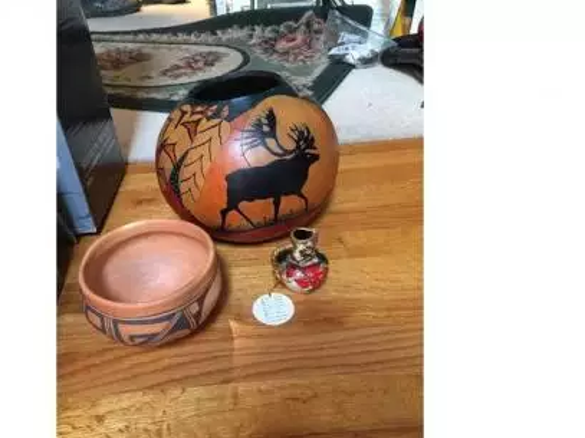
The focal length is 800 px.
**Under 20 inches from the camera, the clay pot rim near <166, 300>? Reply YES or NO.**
NO

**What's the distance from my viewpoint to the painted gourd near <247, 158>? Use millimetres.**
It's 837 millimetres away.

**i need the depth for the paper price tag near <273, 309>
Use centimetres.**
85.8 centimetres from the camera.

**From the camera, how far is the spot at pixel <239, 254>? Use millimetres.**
Roughly 935 millimetres from the viewpoint.

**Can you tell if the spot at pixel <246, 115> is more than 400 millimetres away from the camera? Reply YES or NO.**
YES

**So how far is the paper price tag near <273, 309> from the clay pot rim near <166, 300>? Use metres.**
approx 0.144 metres

